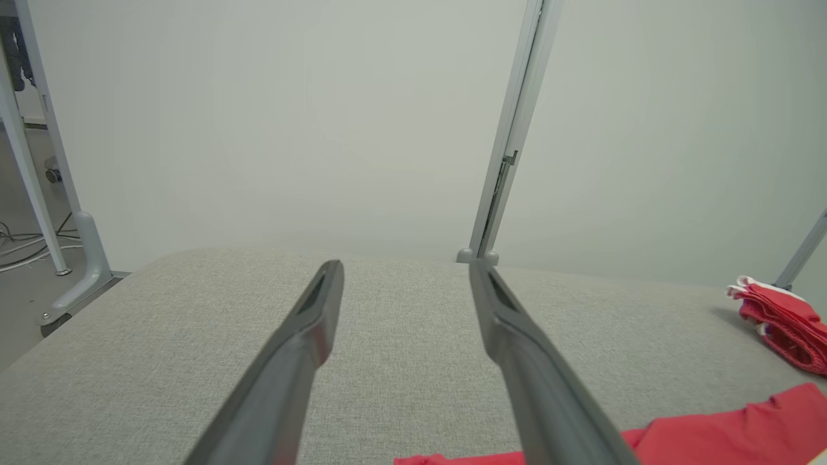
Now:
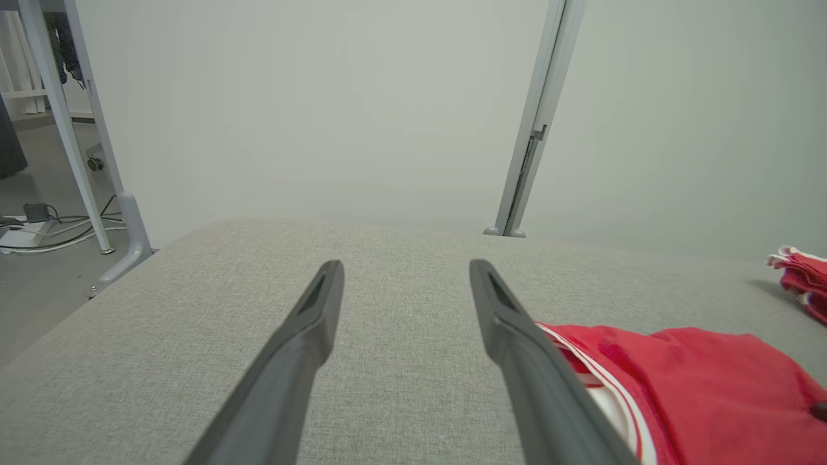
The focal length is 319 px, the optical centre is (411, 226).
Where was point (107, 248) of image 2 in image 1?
[63, 269]
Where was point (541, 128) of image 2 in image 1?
[512, 153]
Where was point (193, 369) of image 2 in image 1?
[142, 437]
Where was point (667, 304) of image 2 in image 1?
[633, 340]
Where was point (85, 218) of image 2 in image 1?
[39, 236]
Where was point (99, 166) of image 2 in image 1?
[58, 178]
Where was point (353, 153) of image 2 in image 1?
[326, 175]
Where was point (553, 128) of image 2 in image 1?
[525, 152]
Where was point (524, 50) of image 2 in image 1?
[497, 77]
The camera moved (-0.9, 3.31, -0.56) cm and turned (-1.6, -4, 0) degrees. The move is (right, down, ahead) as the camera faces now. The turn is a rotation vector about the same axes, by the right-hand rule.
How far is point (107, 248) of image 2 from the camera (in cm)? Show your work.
In image 1: (63, 269)
Lens distortion: too large to triangulate
Depth: about 98.4 cm
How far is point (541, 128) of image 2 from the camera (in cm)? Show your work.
In image 1: (512, 153)
Lens distortion: small
Corrected for the turn = (512, 153) rotated by (1.6, 4, 0) degrees = (538, 142)
Disparity in y = 142 - 128 = 14 px
Pixels from centre = 142 - 226 = -84 px
Depth = (focal length * move down - pixels from centre * move ahead) / disparity = (319 * 3.31 - (-84) * (-0.56)) / 14 = (1055.89 - 47.04) / 14 = 1008.85 / 14 = 72.1 cm
